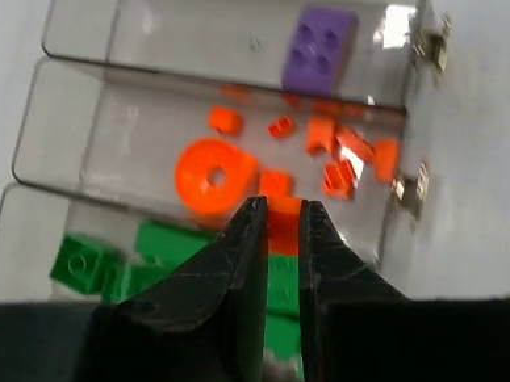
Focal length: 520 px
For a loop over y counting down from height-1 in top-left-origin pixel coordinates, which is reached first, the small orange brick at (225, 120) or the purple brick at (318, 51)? the small orange brick
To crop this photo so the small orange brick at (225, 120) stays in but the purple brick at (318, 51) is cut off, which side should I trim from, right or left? right
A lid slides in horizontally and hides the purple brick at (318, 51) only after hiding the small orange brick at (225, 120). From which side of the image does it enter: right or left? left
